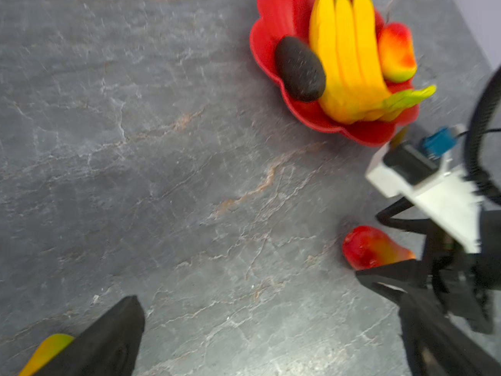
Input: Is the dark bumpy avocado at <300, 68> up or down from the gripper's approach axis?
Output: Up
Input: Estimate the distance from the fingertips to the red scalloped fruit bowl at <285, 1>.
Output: 37.2 centimetres
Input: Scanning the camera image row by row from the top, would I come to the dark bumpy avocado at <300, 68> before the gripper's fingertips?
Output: Yep
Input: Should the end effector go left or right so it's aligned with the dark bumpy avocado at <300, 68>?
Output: Right
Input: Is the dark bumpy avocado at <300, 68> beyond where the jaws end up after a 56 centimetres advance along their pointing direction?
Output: Nope
